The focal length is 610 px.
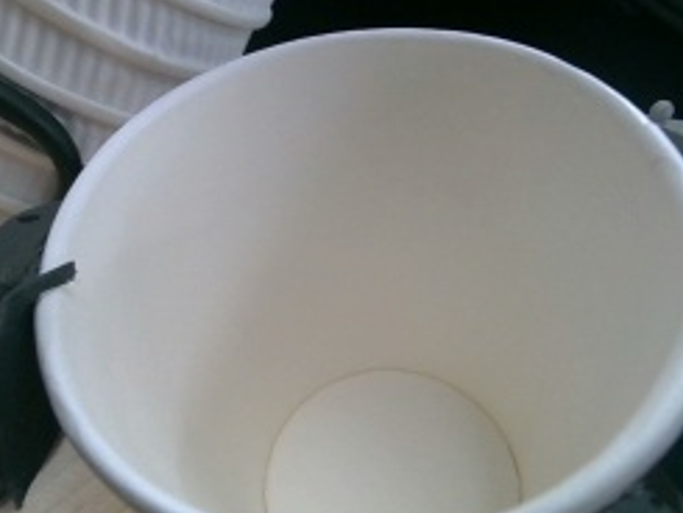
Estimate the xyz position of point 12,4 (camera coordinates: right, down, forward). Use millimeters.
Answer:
(-63, -48, 109)

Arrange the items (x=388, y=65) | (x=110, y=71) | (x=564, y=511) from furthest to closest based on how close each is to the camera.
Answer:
(x=110, y=71), (x=388, y=65), (x=564, y=511)

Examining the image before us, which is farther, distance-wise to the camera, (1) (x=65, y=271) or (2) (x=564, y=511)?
(1) (x=65, y=271)

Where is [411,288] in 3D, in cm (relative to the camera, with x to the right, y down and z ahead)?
(1.3, 0.6, 12.1)

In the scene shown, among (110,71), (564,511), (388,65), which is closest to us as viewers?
(564,511)

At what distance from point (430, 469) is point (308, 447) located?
2.5cm

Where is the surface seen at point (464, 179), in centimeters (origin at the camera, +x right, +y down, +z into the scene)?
(2.1, -1.3, 10.4)

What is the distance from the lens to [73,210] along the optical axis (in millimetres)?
80

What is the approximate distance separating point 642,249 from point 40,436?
3.25 inches

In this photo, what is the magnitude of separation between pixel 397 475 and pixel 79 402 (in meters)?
0.07

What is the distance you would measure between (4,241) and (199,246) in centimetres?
3.0

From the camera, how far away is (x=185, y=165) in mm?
95

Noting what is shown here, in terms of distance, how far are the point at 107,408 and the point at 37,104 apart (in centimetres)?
7.2

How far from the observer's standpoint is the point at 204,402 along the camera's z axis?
0.338ft

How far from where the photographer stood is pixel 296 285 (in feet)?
0.39

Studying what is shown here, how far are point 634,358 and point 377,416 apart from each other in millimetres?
58

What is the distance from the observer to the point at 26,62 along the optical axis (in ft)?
0.37

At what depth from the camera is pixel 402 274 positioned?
120 millimetres

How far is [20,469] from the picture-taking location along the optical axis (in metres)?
0.07

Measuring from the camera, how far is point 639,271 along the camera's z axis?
0.266ft

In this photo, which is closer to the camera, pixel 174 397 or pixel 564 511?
pixel 564 511

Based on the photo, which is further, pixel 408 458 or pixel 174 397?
pixel 408 458

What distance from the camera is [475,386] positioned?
4.77 inches
